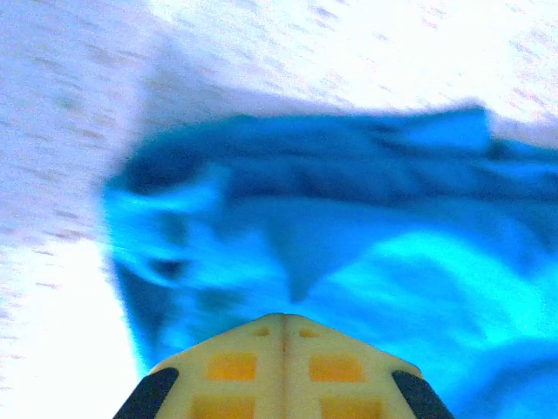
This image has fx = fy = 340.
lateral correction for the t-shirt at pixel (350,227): right
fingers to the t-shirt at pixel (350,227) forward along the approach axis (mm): 19
